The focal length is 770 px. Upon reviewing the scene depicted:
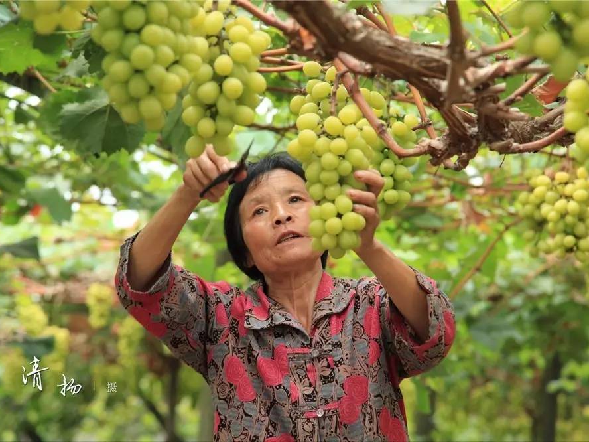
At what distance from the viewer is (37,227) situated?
260 inches

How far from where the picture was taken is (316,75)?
51.1 inches

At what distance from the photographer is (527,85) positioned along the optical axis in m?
1.04

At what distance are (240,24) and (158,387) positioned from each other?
7198 millimetres

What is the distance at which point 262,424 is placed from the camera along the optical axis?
176 cm

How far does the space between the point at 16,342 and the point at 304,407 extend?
109 inches

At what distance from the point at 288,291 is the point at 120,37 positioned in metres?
1.15

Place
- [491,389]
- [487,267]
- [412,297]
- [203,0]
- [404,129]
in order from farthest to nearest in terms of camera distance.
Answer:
[491,389]
[487,267]
[412,297]
[404,129]
[203,0]

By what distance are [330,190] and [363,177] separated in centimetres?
5

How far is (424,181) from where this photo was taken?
3518 mm

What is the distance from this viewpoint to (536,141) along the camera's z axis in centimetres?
117

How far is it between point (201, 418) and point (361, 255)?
95.4 inches

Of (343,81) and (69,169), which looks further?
(69,169)

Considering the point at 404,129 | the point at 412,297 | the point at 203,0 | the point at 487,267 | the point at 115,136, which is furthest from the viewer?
the point at 487,267

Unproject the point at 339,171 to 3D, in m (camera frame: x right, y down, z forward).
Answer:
(0.07, -0.07, 1.13)

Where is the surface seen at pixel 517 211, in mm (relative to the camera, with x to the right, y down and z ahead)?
(823, -35, 2836)

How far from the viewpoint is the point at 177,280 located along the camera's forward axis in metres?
1.78

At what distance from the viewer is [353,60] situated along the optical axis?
38.2 inches

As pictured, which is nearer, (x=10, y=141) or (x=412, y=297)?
(x=412, y=297)

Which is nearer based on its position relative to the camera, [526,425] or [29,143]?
[29,143]

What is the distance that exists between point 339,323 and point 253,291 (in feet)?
0.88

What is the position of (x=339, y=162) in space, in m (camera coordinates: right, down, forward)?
(0.07, -0.09, 1.13)

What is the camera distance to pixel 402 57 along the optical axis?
0.91 m
